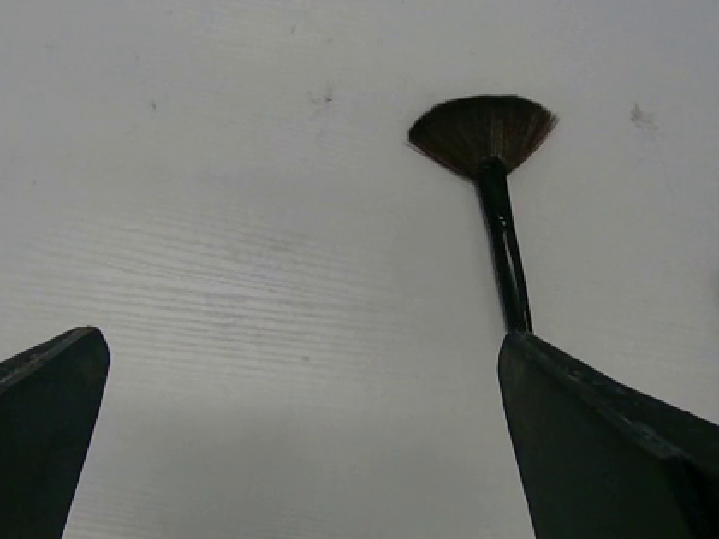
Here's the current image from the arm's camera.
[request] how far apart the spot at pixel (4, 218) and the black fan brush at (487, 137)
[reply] My estimate is 25.8 centimeters.
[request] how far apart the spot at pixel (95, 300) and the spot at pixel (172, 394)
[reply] My estimate is 6.1 centimeters.
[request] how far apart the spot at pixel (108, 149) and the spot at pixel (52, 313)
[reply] My estimate is 8.9 centimeters.
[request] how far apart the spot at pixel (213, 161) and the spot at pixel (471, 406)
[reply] My estimate is 18.9 centimeters.
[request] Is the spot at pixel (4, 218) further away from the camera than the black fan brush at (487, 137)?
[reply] no
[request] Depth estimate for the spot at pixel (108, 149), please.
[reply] Approximately 34.1 centimeters.
